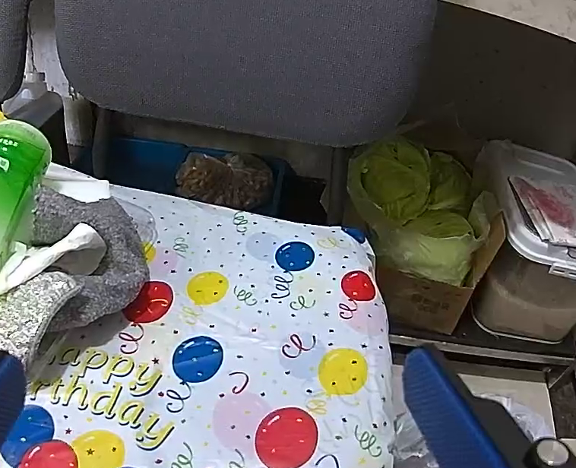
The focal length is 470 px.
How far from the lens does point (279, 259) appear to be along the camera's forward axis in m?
0.455

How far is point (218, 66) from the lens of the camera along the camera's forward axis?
17.75 inches

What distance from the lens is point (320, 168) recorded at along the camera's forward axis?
3.619 feet

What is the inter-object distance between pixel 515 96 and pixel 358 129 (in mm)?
669

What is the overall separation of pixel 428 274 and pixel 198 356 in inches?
20.55

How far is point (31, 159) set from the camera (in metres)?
0.345

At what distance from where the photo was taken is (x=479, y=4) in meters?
0.457

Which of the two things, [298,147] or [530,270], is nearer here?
[530,270]

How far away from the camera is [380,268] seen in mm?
783

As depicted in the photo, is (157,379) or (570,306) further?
(570,306)

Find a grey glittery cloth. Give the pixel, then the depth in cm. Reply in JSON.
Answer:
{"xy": [77, 286], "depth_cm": 30.9}

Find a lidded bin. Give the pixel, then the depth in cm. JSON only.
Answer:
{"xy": [549, 246], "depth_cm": 70.2}

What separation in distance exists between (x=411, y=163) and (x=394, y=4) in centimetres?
47.5

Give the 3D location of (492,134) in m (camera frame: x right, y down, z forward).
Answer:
(0.478, -0.223, 0.991)

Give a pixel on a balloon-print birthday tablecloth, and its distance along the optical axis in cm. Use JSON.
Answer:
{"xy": [252, 322], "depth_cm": 38.5}

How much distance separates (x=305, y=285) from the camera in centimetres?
42.8

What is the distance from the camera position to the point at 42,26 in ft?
3.104

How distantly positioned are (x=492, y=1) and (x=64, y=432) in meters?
0.587

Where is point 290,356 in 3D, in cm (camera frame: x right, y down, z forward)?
(0.4, 9.6, 35.8)

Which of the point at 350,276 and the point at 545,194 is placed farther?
the point at 545,194
